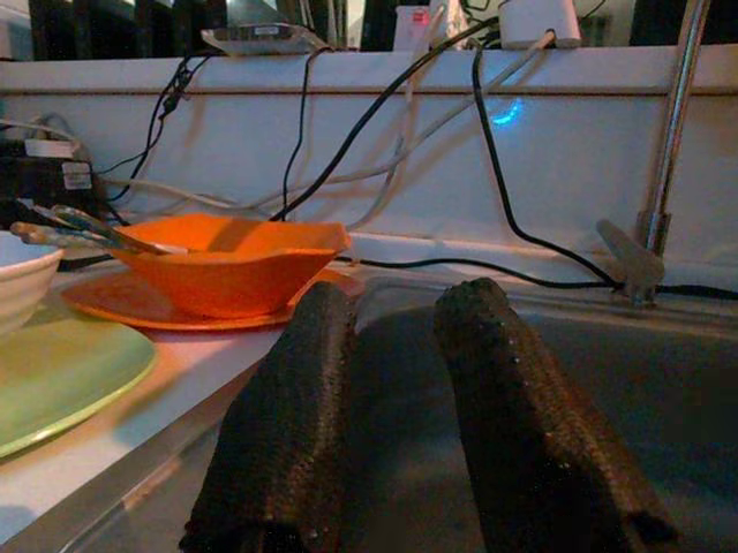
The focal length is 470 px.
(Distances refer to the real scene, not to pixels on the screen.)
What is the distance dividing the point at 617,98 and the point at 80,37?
693 millimetres

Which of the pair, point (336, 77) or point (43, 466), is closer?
point (43, 466)

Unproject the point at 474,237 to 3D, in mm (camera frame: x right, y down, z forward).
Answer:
(115, -36, 513)

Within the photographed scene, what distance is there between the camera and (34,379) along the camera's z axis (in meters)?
0.218

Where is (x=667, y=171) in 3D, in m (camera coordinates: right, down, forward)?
(0.255, -0.086, 0.398)

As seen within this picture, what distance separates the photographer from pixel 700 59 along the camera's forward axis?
0.394 metres

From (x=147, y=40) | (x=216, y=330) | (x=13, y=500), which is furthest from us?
(x=147, y=40)

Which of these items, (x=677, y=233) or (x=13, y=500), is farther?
(x=677, y=233)

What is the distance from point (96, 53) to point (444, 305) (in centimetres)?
75.5

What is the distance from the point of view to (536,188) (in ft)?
1.559

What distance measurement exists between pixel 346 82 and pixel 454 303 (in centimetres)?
45.4

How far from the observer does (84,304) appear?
30.9cm

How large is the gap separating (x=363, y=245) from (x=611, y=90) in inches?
11.40

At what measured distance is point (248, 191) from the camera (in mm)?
569

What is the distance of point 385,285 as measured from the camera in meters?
0.454

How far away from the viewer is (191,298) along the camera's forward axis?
305mm

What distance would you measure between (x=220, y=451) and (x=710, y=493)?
0.472m

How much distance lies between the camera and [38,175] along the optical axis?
55.5 cm

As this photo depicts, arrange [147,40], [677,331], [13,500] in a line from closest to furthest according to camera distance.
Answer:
1. [13,500]
2. [677,331]
3. [147,40]

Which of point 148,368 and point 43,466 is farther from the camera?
point 148,368

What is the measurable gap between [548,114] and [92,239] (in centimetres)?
40.8

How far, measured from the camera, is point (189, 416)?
0.208 m

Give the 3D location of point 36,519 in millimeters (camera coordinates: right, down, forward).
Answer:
(-105, 78, 146)
